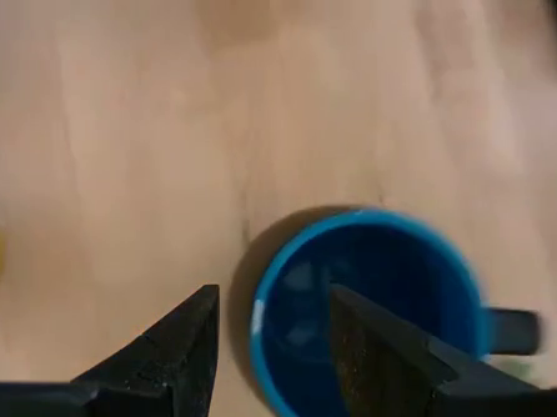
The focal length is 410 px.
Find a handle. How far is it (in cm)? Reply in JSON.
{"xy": [511, 331], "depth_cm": 25.7}
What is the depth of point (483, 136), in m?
0.271
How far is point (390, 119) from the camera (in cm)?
27.0
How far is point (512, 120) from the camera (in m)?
0.272
